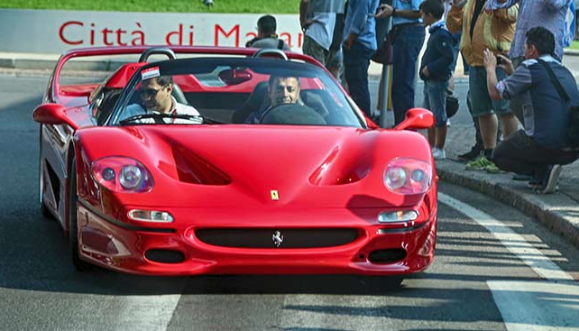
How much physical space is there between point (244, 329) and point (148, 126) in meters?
1.68

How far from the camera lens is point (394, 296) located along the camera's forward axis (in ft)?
23.5

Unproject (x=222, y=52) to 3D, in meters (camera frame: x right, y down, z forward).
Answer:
(-0.43, -0.72, 9.45)

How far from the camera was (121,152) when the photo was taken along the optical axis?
718cm

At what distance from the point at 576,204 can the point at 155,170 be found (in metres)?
4.03

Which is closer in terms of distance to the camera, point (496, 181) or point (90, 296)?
point (90, 296)

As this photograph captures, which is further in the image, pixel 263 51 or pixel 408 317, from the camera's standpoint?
pixel 263 51

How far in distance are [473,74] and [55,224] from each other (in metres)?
4.60

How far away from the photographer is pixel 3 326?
6.33 metres

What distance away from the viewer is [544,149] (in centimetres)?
1063

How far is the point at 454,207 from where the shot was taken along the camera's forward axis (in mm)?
10460

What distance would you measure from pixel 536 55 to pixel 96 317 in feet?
17.0

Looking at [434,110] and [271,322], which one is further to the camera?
[434,110]

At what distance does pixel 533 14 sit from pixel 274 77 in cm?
410

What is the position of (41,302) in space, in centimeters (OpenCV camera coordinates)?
(-115, 64, 687)

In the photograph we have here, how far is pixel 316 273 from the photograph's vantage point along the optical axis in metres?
6.94

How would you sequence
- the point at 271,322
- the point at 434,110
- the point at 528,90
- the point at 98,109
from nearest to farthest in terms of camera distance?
the point at 271,322
the point at 98,109
the point at 528,90
the point at 434,110

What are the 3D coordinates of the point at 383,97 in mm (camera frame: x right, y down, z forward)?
(964, -692, 15056)

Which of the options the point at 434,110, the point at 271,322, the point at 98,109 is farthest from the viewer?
the point at 434,110

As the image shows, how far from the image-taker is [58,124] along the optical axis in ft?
28.1

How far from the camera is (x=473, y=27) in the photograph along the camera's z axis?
1302cm

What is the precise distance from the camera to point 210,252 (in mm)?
6802

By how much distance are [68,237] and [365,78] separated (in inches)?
272
